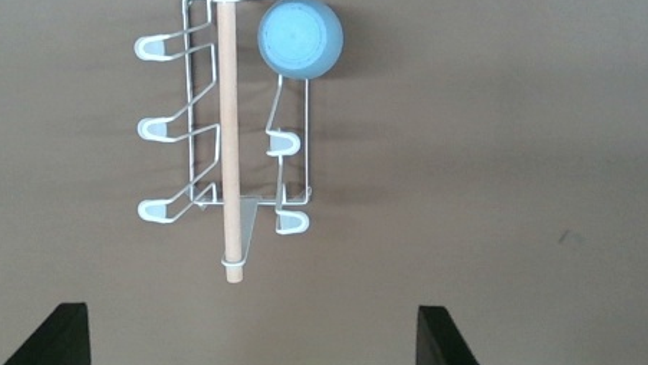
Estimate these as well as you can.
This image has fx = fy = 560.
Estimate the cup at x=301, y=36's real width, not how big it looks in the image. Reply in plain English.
Approximately 7.4cm.
